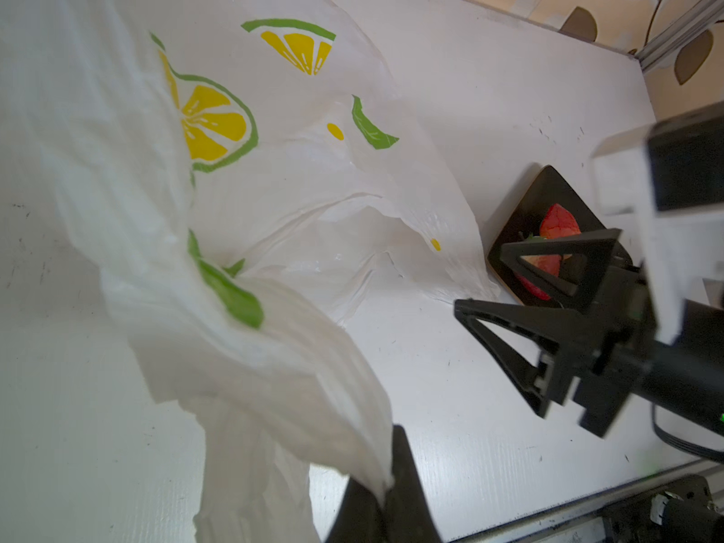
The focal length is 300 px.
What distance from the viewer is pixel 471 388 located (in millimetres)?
342

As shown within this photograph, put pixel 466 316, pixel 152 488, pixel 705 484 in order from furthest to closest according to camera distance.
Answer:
pixel 705 484 → pixel 152 488 → pixel 466 316

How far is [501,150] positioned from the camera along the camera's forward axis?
1.434 ft

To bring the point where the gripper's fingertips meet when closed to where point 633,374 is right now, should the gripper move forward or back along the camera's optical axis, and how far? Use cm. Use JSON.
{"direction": "forward", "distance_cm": 3.0}

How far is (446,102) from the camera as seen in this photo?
0.43 metres

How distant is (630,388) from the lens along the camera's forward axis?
127mm

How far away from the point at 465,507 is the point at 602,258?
0.905 ft

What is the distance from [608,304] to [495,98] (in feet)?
1.40

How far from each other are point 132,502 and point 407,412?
24.0 centimetres

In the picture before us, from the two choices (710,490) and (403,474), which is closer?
(403,474)

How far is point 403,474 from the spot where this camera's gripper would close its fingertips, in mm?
23

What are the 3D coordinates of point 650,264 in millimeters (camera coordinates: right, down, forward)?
(125, -3, 121)

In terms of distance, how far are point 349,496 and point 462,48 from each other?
573 mm

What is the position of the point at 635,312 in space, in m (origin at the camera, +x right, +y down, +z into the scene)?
(0.136, 0.019, 0.138)

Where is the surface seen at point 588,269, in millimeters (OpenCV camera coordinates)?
(156, -1, 195)

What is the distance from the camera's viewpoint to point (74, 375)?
264mm

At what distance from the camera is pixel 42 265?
0.906ft

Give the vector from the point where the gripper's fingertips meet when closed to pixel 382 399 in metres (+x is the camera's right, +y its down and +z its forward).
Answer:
(-0.001, -0.014, 0.000)

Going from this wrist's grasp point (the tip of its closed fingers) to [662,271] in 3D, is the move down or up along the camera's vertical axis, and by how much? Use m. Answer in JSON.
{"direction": "up", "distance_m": 0.051}

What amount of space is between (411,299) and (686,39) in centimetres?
79.4

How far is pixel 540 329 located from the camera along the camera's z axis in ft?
0.48

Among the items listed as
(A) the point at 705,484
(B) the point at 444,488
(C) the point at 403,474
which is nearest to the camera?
(C) the point at 403,474

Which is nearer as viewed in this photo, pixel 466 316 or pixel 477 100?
pixel 466 316

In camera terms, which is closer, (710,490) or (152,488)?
(152,488)

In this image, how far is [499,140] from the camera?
441mm

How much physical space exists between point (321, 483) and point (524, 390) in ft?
0.70

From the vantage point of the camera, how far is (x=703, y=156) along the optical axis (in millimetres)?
98
